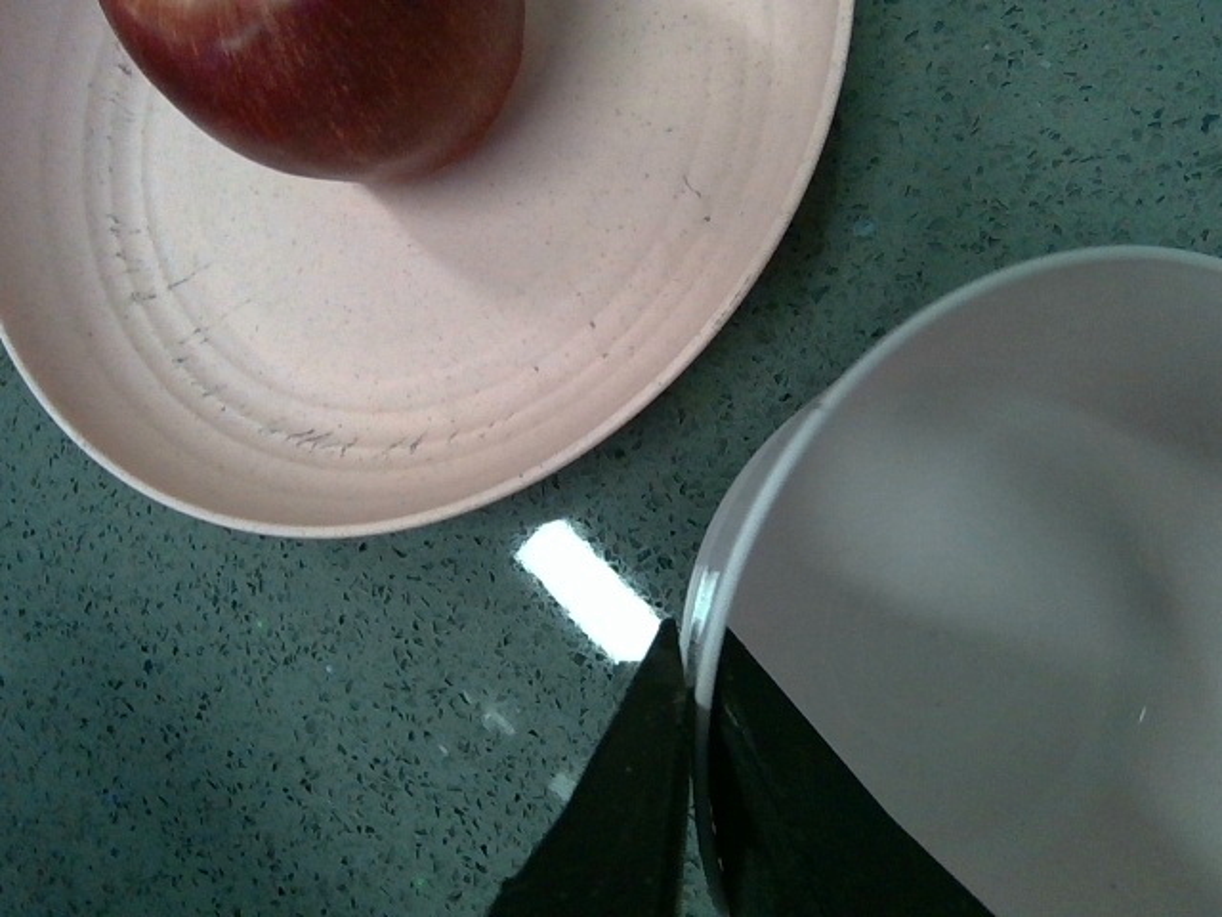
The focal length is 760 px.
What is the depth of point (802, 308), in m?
0.175
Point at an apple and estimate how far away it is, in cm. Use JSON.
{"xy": [354, 90], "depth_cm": 13.8}
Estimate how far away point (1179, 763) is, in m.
0.136
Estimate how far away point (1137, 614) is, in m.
0.142
